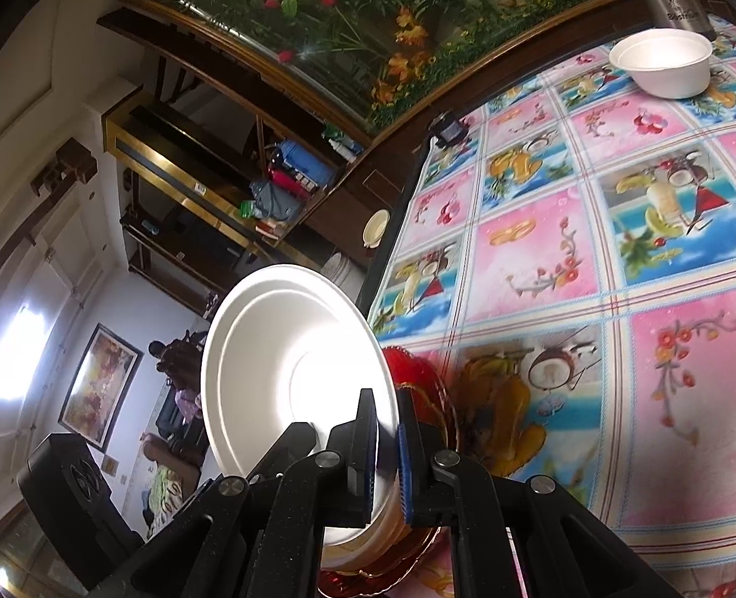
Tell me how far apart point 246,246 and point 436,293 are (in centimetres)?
233.5

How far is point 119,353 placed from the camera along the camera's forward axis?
3706mm

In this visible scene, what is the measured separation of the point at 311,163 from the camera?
1.608m

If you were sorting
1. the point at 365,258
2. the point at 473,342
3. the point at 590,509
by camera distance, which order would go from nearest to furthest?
the point at 590,509
the point at 473,342
the point at 365,258

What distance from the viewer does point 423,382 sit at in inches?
8.09

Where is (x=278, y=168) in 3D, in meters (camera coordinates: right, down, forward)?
(-0.564, -0.826, 1.794)

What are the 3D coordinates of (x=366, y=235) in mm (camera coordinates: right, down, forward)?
(-6, -246, 1201)

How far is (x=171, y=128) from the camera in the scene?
5.783 ft

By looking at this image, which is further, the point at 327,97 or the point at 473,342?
the point at 327,97

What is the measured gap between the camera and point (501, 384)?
20.2 cm

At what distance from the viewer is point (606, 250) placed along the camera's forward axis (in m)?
0.182

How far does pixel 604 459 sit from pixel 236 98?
1.863 meters

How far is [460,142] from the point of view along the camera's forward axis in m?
0.517

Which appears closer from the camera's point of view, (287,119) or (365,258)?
(287,119)

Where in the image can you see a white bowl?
(661, 64)

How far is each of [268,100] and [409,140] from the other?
80.5 cm

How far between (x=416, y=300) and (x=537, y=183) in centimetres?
19.2

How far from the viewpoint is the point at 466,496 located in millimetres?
59
